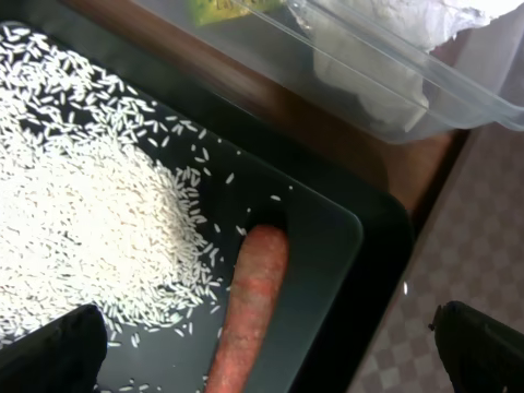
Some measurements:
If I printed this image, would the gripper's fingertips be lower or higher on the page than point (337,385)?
Higher.
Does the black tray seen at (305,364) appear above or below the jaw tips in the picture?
Below.
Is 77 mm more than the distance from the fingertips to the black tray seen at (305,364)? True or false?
False.
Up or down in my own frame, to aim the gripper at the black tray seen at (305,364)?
Down.
